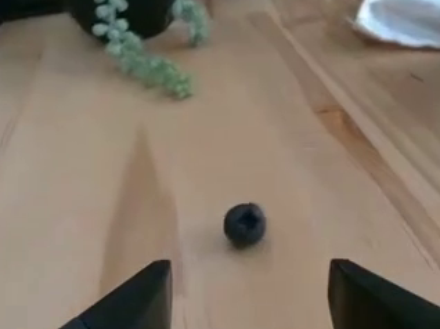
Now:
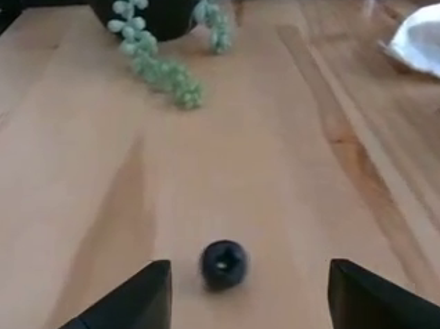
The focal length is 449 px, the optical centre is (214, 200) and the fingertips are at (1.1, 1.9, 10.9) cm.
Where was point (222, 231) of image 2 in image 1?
[238, 198]
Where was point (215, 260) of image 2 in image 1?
[236, 222]
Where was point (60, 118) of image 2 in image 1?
[62, 123]
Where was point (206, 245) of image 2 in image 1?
[226, 211]
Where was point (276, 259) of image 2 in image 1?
[289, 217]
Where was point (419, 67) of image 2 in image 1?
[385, 37]
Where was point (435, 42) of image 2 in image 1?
[396, 13]
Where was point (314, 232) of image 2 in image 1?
[318, 190]
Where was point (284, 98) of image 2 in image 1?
[268, 79]
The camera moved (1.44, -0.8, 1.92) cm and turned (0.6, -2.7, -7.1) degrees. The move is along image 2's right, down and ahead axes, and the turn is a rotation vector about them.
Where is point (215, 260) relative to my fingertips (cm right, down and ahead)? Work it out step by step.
In image 1: (236, 222)
Lens distortion: small
With the camera's turn undone = (236, 222) rotated by (-0.6, 2.7, 7.1) degrees = (254, 231)
Parallax in x = 254 - 215 = 39 px
Pixels from centre = 254 - 214 = 40 px
Depth = (focal length · move right - pixels from centre · move ahead) / parallax = (449 · 1.44 - 40 · 1.92) / 39 = (646.56 - 76.8) / 39 = 569.76 / 39 = 14.6 cm
Right of the camera = (x - centre x) · depth / focal length = (215 - 214) · 14.6 / 449 = 0.0 cm
Down from the camera = (y - centre y) · depth / focal length = (260 - 200) · 14.6 / 449 = 2.0 cm
Offset = (right, down, depth) - fingertips = (0.0, 2.0, 14.6) - (1.1, 1.9, 10.9) = (-1.1, 0.1, 3.7) cm
Would closing now pinch that exact spot? no
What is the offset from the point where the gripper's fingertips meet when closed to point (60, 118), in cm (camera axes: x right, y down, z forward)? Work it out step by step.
In image 1: (62, 123)
Lens distortion: small
With the camera's turn undone = (62, 123) rotated by (-0.6, 2.7, 7.1) degrees = (96, 112)
Parallax in x = 96 - 60 = 36 px
Pixels from centre = 96 - 214 = -118 px
Depth = (focal length · move right - pixels from centre · move ahead) / parallax = (449 · 1.44 - (-118) · 1.92) / 36 = (646.56 - (-226.56)) / 36 = 873.12 / 36 = 24.3 cm
Right of the camera = (x - centre x) · depth / focal length = (60 - 214) · 24.3 / 449 = -8.3 cm
Down from the camera = (y - centre y) · depth / focal length = (118 - 200) · 24.3 / 449 = -4.4 cm
Offset = (right, down, depth) - fingertips = (-8.3, -4.4, 24.3) - (1.1, 1.9, 10.9) = (-9.4, -6.3, 13.4) cm
Would closing now pinch that exact spot? no
